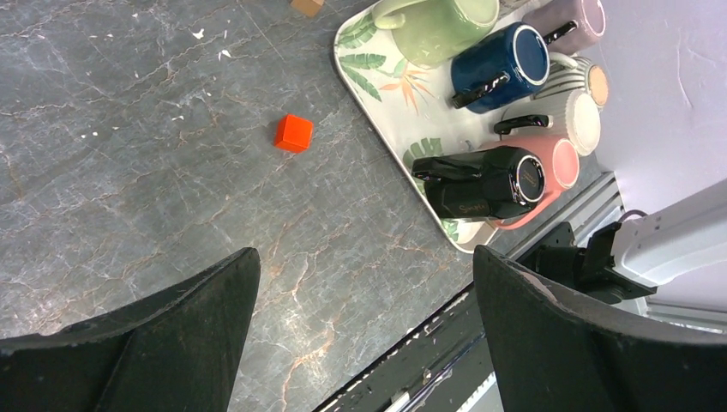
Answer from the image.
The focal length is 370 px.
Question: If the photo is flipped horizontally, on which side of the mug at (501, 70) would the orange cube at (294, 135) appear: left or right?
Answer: Right.

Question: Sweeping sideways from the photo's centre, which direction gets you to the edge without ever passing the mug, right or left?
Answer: Left.

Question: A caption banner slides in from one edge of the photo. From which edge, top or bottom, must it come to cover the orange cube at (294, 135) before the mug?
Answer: Bottom.

